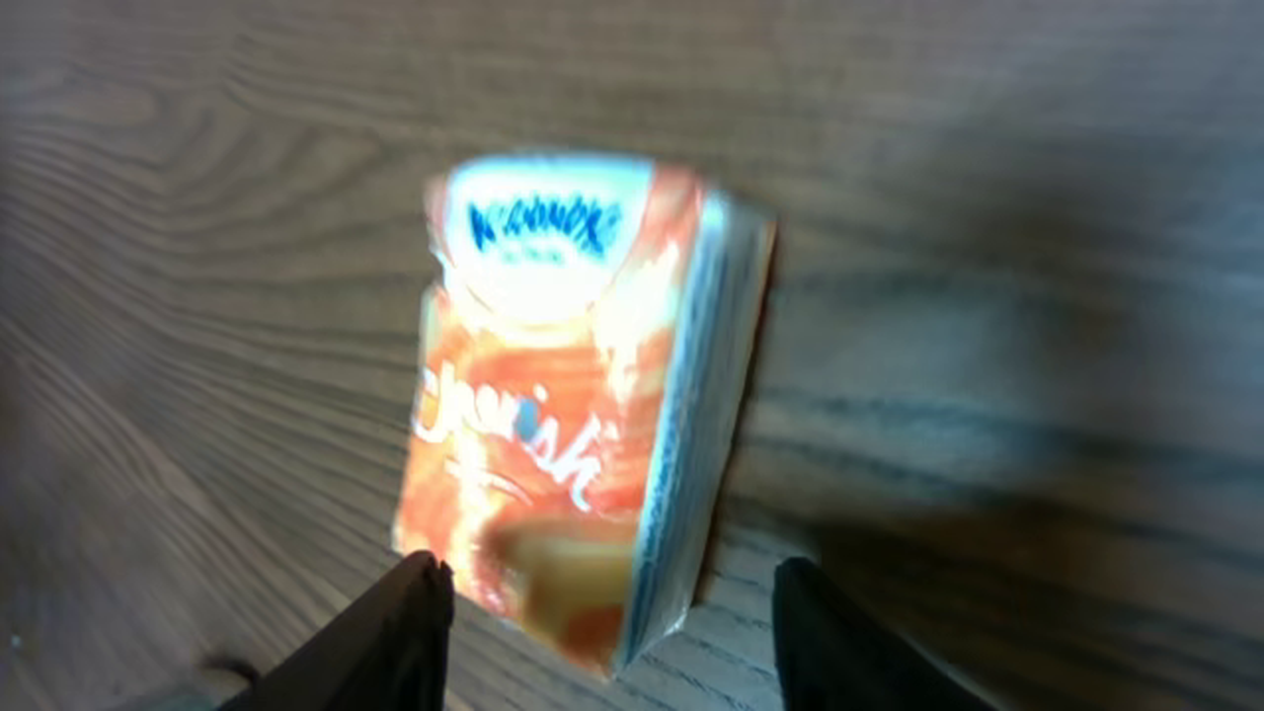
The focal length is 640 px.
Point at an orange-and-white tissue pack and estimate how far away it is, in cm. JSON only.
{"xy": [589, 307], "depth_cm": 9.2}
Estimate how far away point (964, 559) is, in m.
0.092
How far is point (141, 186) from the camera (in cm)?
23.4
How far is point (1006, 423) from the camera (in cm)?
8.8
